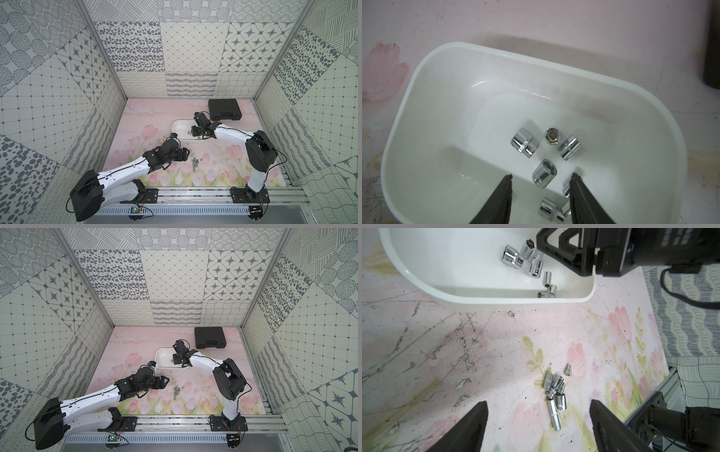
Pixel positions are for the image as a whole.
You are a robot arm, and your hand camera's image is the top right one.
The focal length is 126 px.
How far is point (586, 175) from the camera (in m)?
0.148
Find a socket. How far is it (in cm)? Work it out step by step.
Position in the image: (544, 180)
Endpoints: (535, 183), (553, 163)
Apparent size = √((553 − 535)² + (183 − 163)²) = 27 px
Real size ≈ 3.2 cm
Depth = focal length × real size ÷ apparent size = 126 × 3.2 ÷ 27 = 14.9 cm
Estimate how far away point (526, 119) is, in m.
0.171
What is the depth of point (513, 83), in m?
0.175
